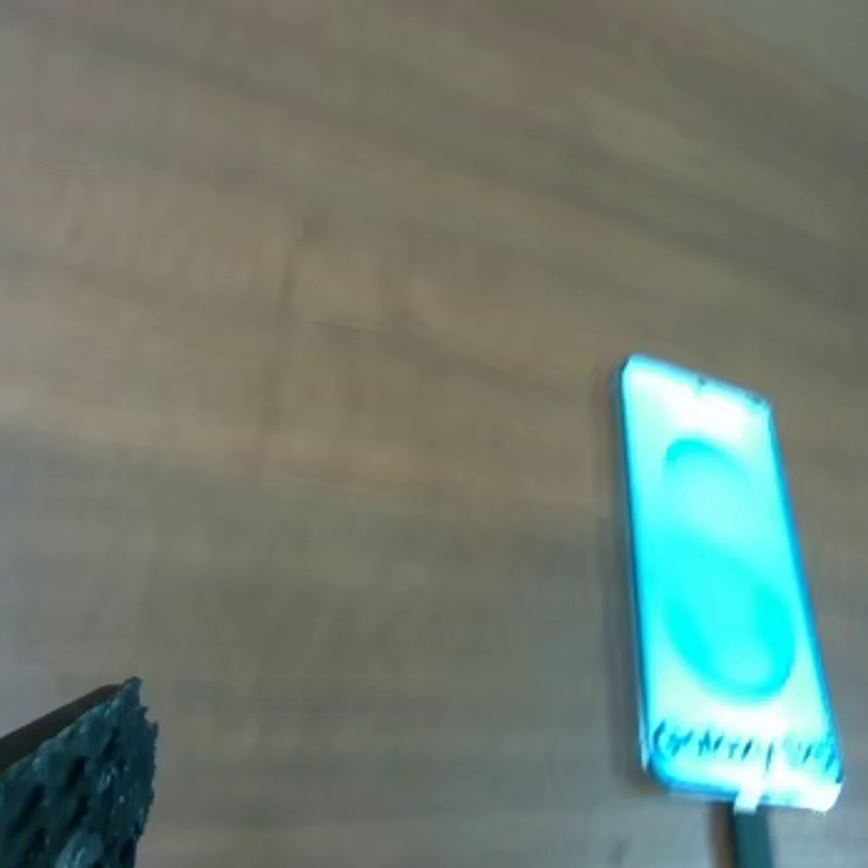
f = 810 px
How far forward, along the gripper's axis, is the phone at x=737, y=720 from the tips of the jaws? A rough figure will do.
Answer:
11 centimeters
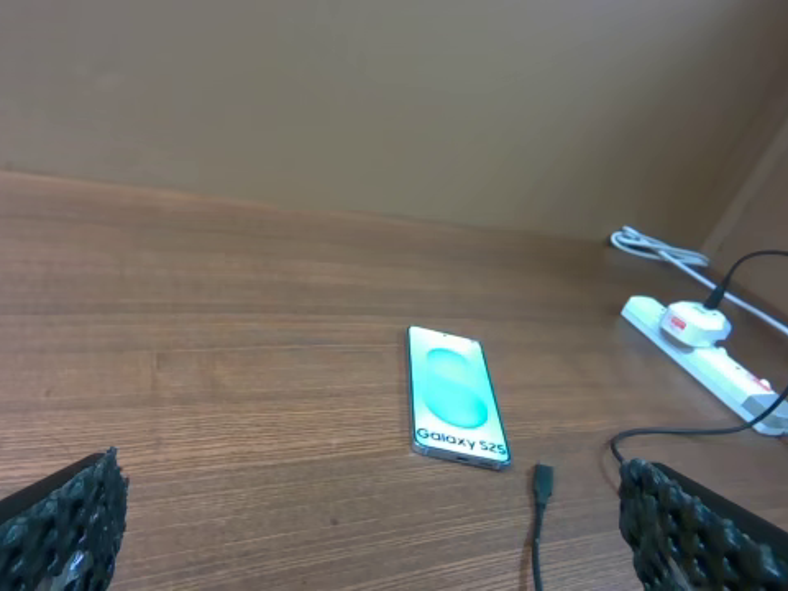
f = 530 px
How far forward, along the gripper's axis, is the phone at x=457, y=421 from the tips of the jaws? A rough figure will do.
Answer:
23 centimeters
